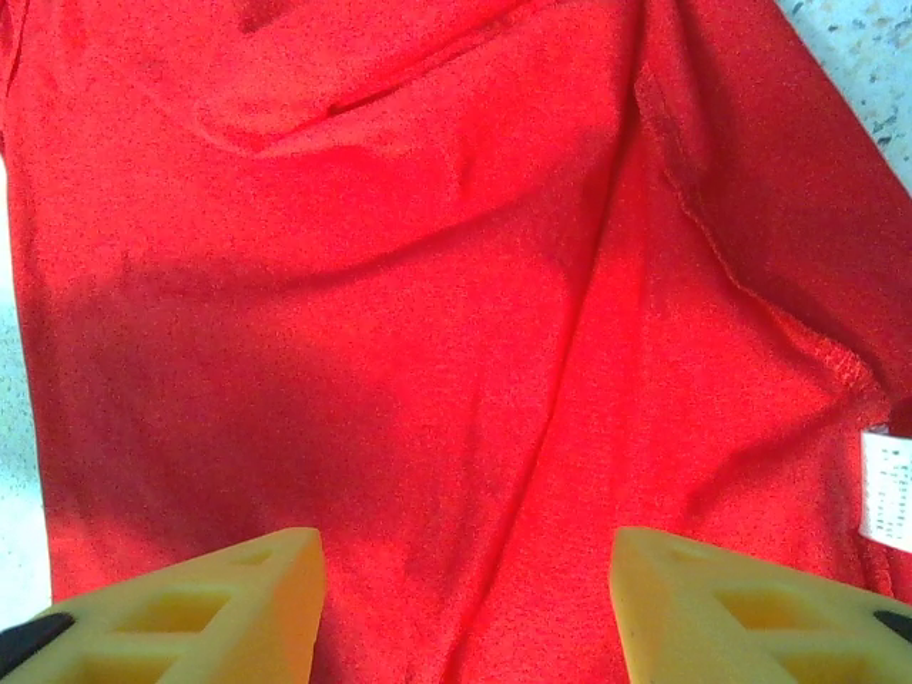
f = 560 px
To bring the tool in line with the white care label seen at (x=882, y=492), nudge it right.
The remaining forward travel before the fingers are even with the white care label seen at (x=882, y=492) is 4.2 cm.
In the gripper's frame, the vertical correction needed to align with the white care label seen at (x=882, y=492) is 2.3 cm down.
